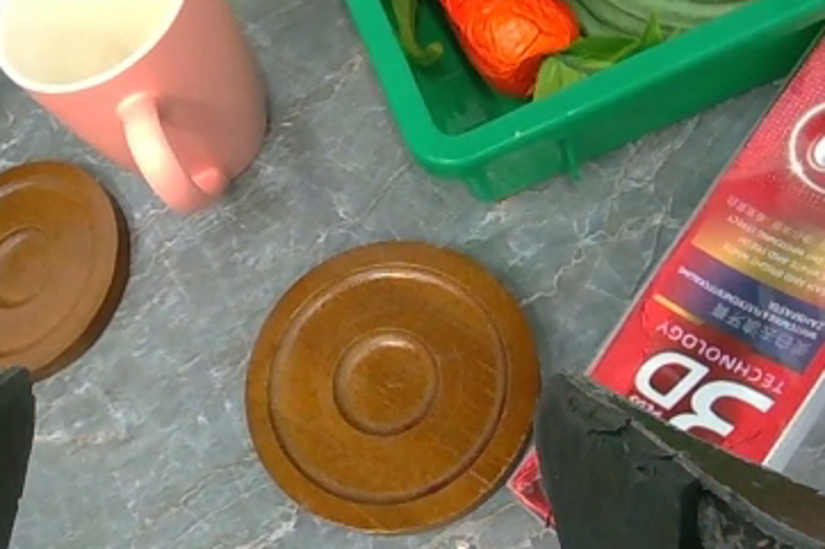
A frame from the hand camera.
In the image, does the gripper appear to the left of the red carton at pixel 755,313?
[a] Yes
[b] No
[a] Yes
Which object has the smaller distance to the gripper's fingertips, the brown wooden coaster at pixel 395,363 or the pink mug?
[a] the pink mug
[b] the brown wooden coaster
[b] the brown wooden coaster
Taking the red carton at pixel 755,313 as the starting point, is the pink mug up or down in the frame?
[a] down
[b] up
[b] up
